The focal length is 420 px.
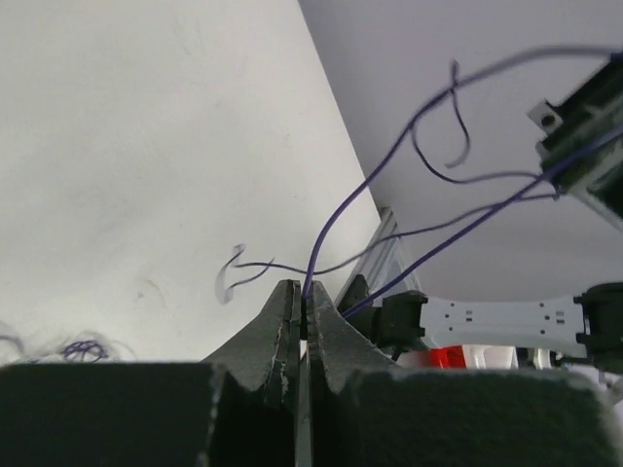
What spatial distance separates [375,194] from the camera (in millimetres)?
916

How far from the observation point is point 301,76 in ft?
2.240

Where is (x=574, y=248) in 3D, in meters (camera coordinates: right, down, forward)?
(0.520, 0.030, 0.825)

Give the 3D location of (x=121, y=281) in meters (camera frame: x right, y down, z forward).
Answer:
(-0.178, 0.045, 0.389)

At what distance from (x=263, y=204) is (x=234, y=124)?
0.111 metres

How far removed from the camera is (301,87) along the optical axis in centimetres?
67.9

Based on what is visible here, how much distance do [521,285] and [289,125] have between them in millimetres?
638

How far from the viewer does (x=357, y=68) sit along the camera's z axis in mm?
755

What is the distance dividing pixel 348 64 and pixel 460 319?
1.580ft

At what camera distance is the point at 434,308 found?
0.594 metres

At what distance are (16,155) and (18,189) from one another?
0.089ft

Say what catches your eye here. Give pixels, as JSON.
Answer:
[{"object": "thin strand", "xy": [366, 183]}]

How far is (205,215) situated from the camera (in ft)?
1.578

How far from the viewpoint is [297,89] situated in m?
0.667

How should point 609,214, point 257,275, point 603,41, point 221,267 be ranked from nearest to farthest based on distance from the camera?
point 609,214, point 221,267, point 257,275, point 603,41

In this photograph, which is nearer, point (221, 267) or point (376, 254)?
point (221, 267)

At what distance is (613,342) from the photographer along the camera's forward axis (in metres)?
0.458

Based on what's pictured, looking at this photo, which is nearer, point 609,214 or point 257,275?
point 609,214
